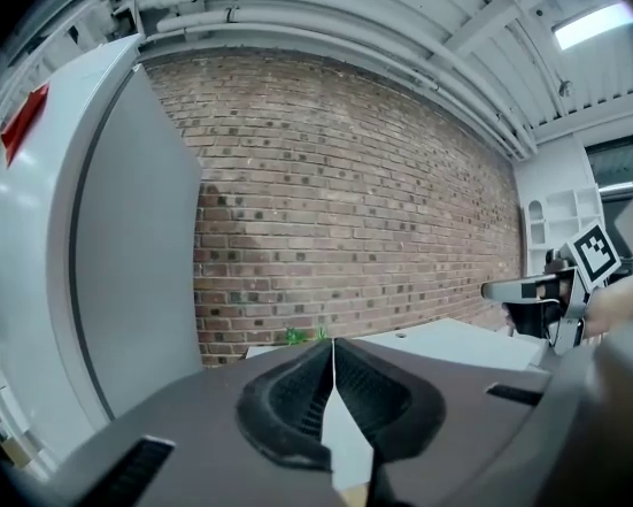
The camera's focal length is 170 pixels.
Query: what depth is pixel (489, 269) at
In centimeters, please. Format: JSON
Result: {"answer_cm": 112.2}
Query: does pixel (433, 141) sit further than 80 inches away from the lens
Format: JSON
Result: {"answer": false}
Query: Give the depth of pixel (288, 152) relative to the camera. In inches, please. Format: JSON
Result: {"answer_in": 29.9}
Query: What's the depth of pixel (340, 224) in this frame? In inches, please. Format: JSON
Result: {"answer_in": 31.7}
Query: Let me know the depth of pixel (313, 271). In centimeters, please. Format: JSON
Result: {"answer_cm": 77.1}
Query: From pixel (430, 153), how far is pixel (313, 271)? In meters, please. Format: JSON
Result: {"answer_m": 1.147}
